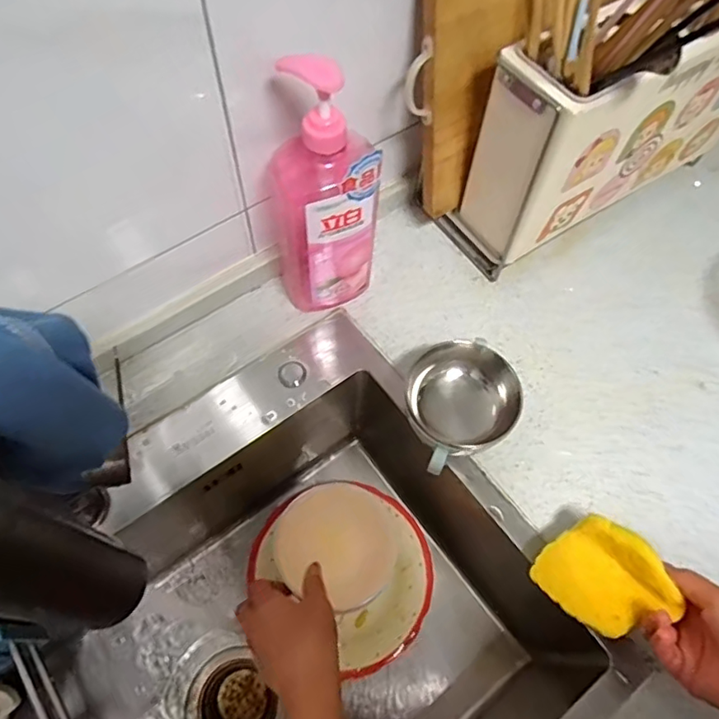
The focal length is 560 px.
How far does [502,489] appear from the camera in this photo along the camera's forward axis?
539 millimetres

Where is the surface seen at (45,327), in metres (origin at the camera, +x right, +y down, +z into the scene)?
(-0.122, -0.012, 0.216)

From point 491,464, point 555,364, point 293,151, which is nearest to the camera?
point 293,151

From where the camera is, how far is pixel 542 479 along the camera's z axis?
21.40 inches

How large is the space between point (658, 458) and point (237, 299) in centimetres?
47.4

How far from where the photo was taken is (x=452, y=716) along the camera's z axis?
2.103ft

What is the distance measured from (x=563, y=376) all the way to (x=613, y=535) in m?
0.189

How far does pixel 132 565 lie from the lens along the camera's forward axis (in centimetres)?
21.6

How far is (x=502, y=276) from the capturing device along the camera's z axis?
0.657m

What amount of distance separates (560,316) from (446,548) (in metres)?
0.312

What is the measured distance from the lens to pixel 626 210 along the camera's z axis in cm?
71.5

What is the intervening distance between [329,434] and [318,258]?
291 millimetres

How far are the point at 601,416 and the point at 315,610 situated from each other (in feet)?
1.124

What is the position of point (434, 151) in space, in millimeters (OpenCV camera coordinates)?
(77, -214, 572)

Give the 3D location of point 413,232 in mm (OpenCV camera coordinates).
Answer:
(66, -155, 680)

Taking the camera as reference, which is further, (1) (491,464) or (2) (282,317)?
(2) (282,317)

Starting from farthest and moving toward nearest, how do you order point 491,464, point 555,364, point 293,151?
1. point 555,364
2. point 491,464
3. point 293,151

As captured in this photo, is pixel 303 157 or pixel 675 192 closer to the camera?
pixel 303 157

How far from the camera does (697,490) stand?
544 millimetres

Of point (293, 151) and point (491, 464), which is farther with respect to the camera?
point (491, 464)

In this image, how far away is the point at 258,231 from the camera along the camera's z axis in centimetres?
59.4

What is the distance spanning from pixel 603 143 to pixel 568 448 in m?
0.292

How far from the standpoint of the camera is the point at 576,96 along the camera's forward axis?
45.0 cm
